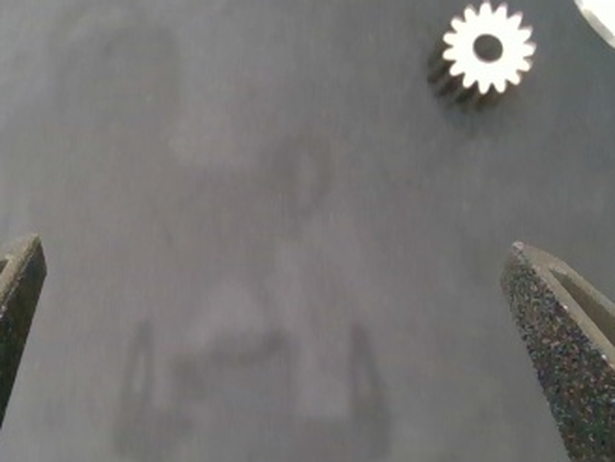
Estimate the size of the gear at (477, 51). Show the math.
Physical size ≈ 4.1 cm
Endpoints: (443, 36), (523, 73)
Size in pixels = √((523 − 443)² + (73 − 36)²) = 88 px
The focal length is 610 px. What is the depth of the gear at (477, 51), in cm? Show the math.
Depth = focal length × physical size / size in pixels = 610 × 4.1 / 88 = 28.4 cm
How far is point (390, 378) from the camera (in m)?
0.296
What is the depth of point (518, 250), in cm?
12.0
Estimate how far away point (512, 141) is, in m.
0.304
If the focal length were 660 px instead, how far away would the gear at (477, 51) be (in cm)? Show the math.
Depth = focal length × physical size / size in pixels = 660 × 4.1 / 88 = 30.7 cm
